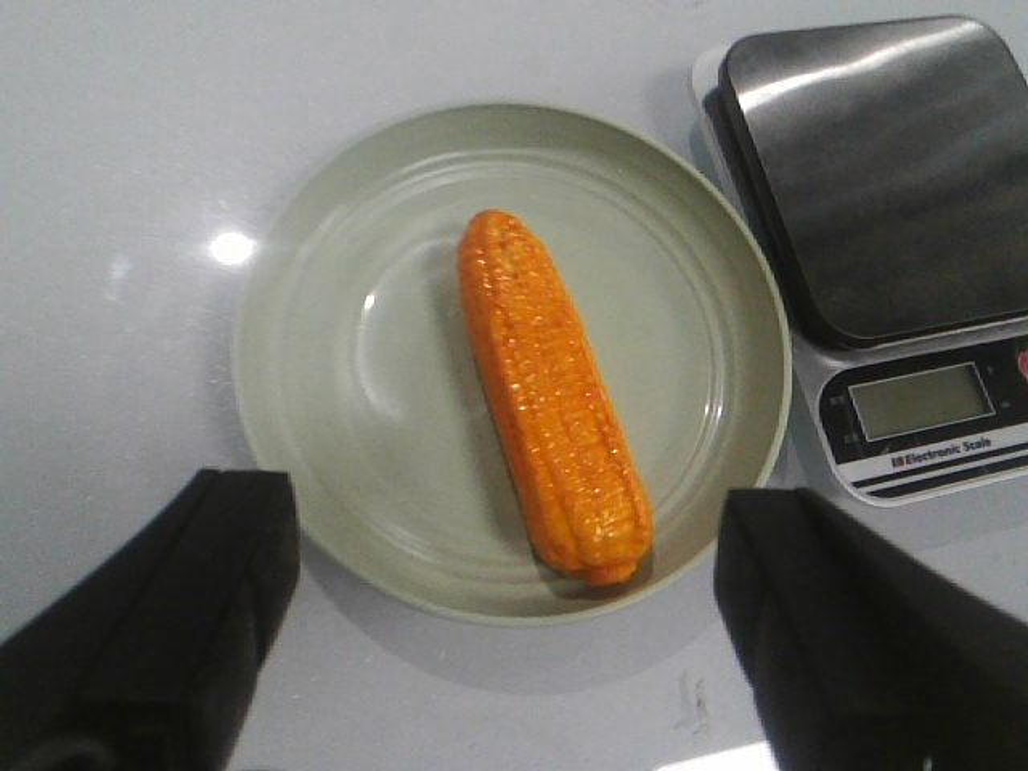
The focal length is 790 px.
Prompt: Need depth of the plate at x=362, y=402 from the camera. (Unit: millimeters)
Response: 286 millimeters

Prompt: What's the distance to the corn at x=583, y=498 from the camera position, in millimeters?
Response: 246 millimeters

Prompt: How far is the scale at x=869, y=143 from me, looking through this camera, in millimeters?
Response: 321 millimeters

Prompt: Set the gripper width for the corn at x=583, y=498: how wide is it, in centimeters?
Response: 3.8 centimeters

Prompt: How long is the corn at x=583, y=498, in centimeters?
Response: 13.7 centimeters

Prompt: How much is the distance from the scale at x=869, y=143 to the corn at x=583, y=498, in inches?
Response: 7.6 inches

